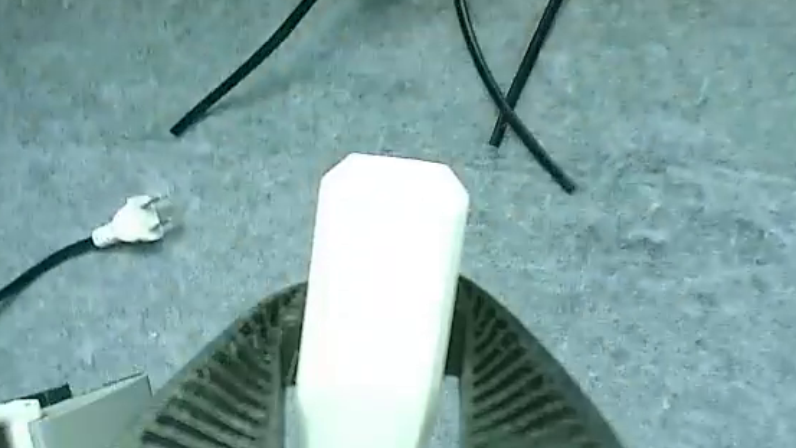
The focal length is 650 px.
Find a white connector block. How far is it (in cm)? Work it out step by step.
Location: (390, 215)
Edges: (304, 320), (448, 340)
Size in the image = √((448 - 304)² + (340 - 320)²) = 145 px
Real size ≈ 2.5 cm
Distance = focal length × real size / size in the image = 650 × 2.5 / 145 = 11.2 cm
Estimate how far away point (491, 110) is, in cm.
28.2
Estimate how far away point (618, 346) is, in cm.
26.6
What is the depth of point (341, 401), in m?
0.11
